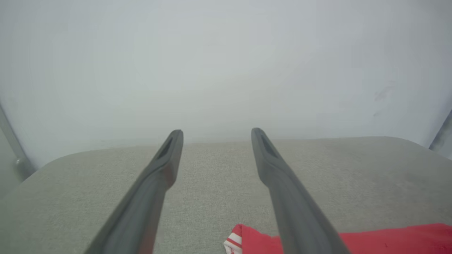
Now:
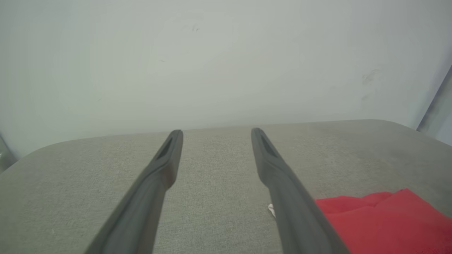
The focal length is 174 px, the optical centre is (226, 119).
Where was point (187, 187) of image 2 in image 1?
[202, 208]
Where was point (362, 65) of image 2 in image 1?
[374, 82]
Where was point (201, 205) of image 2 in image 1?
[216, 228]
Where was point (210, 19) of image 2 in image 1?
[224, 36]
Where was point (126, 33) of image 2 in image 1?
[144, 49]
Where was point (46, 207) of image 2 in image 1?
[64, 223]
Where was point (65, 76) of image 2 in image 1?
[83, 87]
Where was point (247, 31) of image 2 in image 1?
[260, 48]
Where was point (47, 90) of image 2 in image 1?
[65, 101]
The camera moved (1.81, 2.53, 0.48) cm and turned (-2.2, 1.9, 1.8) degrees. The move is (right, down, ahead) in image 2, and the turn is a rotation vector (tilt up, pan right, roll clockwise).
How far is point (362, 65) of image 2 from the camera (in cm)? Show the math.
In image 1: (374, 82)
Lens distortion: too large to triangulate
Depth by eye ~ 69.3 cm
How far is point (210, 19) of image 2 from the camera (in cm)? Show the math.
In image 1: (224, 36)
Lens distortion: small
With the camera's turn undone = (224, 36) rotated by (2.2, -1.9, -1.8) degrees = (215, 28)
Parallax in y = 28 - 19 = 9 px, too small to triangulate
Depth by eye ~ 51.1 cm
